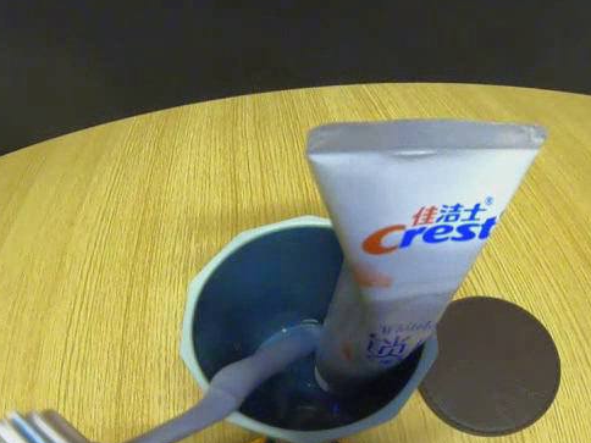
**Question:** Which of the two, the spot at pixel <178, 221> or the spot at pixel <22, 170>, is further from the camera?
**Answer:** The spot at pixel <22, 170>

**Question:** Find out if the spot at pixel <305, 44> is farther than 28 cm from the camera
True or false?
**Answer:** True

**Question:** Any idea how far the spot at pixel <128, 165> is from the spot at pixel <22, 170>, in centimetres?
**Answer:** About 17.6 cm

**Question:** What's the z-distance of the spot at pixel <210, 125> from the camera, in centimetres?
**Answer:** About 40.0 cm

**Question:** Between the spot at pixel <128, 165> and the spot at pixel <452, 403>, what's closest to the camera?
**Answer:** The spot at pixel <452, 403>

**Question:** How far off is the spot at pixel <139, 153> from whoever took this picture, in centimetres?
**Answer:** About 38.7 cm

